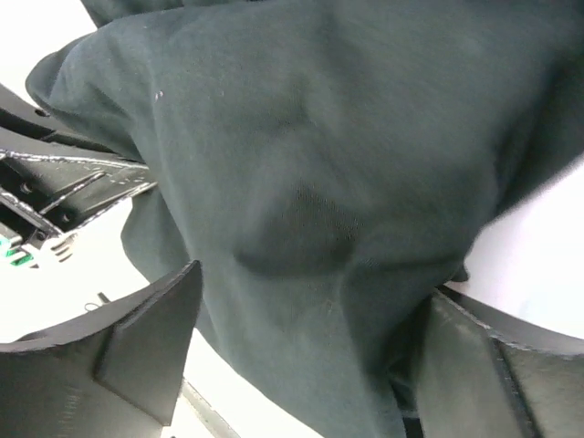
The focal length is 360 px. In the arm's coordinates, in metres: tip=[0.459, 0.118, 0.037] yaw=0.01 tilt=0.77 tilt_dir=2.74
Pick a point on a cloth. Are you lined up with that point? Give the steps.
Cloth: at (333, 146)
Where the gripper would land if it went straight down: (295, 267)
Offset right in the image ≈ 0.020 m
Offset up in the image ≈ 0.060 m
Image right, in the arm's axes = (cos(yaw), sin(yaw)) = (cos(0.01), sin(0.01)) = (1.000, 0.010)
Image up, in the arm's axes = (-sin(yaw), cos(yaw)) = (-0.010, 1.000)
Move = offset right * image right + offset up * image up = 0.020 * (1.000, 0.010) + 0.060 * (-0.010, 1.000) = (0.019, 0.060) m
Goal = tip + move = (0.459, 0.118) + (0.019, 0.060) = (0.478, 0.178) m
Length of the move = sqrt(0.019^2 + 0.060^2) = 0.063 m
Lined up (within 0.02 m)? 0.063 >= 0.02, so no
